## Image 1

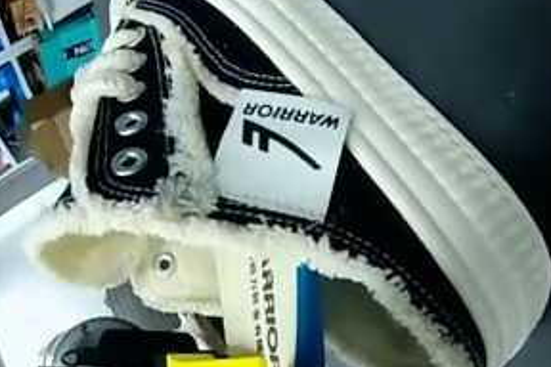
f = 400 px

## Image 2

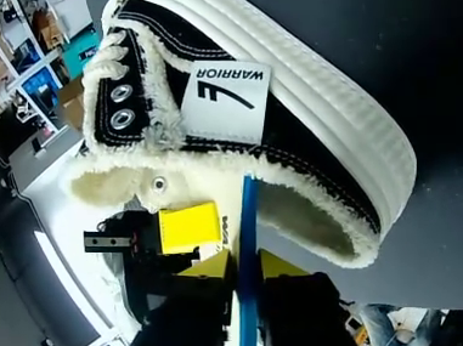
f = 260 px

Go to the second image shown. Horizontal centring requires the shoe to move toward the left.
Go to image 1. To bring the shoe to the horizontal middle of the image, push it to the left.
